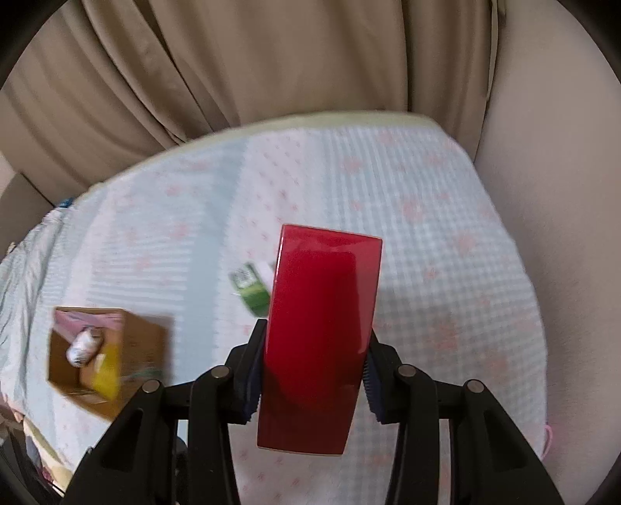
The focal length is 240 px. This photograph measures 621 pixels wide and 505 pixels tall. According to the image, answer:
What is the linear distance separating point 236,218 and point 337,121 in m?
0.337

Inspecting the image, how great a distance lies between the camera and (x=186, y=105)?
0.560 m

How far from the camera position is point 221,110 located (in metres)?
0.580

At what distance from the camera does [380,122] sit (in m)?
0.484

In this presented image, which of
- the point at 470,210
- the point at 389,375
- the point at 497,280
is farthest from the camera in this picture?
the point at 470,210

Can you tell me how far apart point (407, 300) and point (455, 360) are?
105 mm

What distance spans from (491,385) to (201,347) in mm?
406

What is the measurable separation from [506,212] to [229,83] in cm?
78.7

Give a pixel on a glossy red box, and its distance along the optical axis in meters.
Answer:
(322,330), 0.092 meters

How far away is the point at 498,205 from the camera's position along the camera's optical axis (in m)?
0.467

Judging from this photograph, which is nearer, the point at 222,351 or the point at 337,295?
the point at 337,295

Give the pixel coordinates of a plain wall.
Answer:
(563, 194)

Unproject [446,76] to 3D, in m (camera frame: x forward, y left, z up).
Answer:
(0.420, -0.357, 0.486)

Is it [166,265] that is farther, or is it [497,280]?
[166,265]

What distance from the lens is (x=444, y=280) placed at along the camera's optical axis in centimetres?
29.7

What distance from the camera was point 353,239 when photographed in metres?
0.098

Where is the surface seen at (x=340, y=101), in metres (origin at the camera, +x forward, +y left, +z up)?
(0.530, -0.077, 0.418)

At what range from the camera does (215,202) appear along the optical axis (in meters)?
0.432

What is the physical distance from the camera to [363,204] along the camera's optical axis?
376 millimetres
